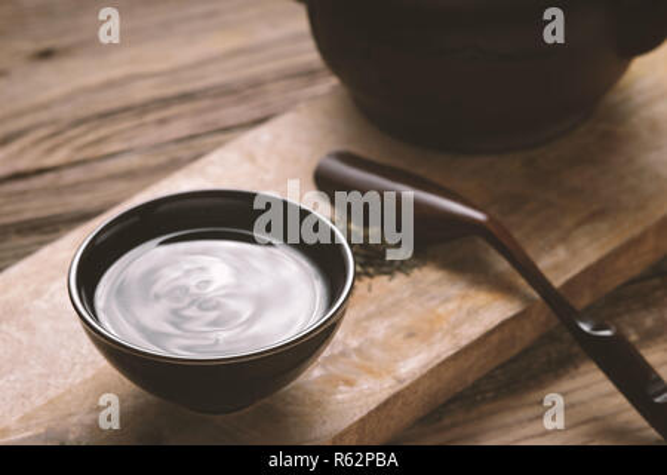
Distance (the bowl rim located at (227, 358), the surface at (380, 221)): 140 mm
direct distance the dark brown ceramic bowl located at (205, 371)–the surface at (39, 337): 95 mm
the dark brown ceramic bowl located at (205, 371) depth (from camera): 456 mm
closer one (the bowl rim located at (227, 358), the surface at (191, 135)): The bowl rim located at (227, 358)
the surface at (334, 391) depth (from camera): 511 mm
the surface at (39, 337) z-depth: 528 mm
